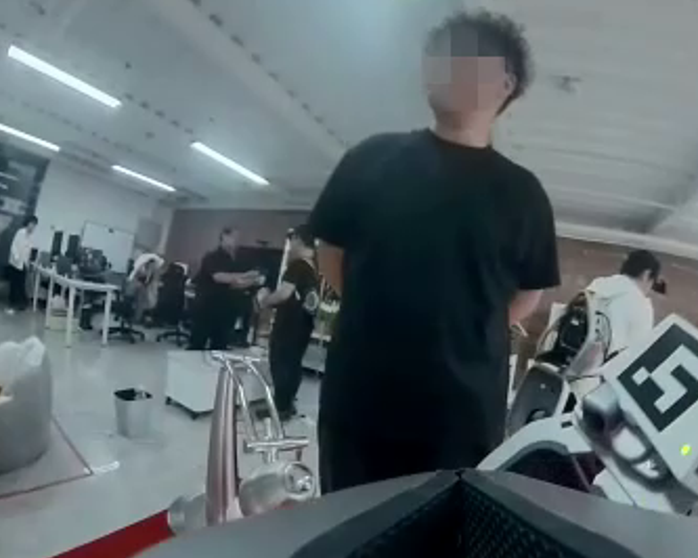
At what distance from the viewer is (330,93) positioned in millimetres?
2930

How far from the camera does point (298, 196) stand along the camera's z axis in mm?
5233

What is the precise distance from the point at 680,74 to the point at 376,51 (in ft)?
7.084

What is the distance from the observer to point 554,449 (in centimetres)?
17.2

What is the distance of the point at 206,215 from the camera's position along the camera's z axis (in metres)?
6.123

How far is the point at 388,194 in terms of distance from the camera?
0.557 meters

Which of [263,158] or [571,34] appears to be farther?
[263,158]

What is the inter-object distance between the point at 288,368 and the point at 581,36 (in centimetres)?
329.9

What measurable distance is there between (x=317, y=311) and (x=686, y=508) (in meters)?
2.796

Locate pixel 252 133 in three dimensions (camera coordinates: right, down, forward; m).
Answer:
(-1.271, -1.811, 4.031)

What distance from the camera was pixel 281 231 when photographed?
529.0 cm

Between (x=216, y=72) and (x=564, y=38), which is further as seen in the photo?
(x=216, y=72)

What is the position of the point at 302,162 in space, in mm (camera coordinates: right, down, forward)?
(-684, -1614, 4535)

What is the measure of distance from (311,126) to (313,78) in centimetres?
74.1

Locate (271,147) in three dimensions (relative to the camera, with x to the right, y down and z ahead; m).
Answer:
(-1.081, -1.728, 4.308)

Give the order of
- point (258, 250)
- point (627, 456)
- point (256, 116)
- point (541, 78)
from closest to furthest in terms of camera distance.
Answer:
point (627, 456), point (541, 78), point (256, 116), point (258, 250)

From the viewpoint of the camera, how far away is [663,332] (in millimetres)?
123

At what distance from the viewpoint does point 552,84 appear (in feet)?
6.051

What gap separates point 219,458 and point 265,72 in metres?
3.268

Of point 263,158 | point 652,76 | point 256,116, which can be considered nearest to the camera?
point 652,76

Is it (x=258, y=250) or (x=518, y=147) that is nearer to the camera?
(x=518, y=147)

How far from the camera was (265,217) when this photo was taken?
5511mm

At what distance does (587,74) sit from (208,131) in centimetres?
430.1
